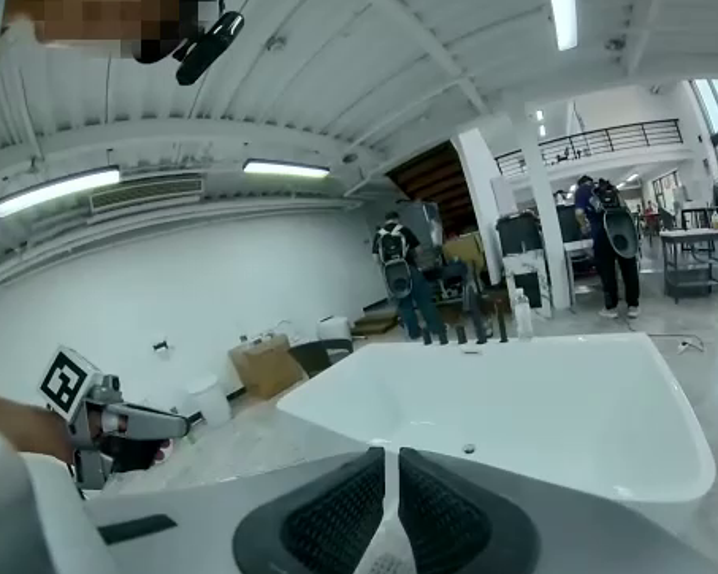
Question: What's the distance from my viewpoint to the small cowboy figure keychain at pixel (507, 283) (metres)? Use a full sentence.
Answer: I can't answer that: there isn't a small cowboy figure keychain in the photo.

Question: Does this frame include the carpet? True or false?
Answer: false

Question: Which is closer: the spot at pixel (403, 156), the bathtub at pixel (512, 400)? Use a full sentence.
Answer: When the spot at pixel (403, 156) and the bathtub at pixel (512, 400) are compared by distance to the camera, the closer is the bathtub at pixel (512, 400).

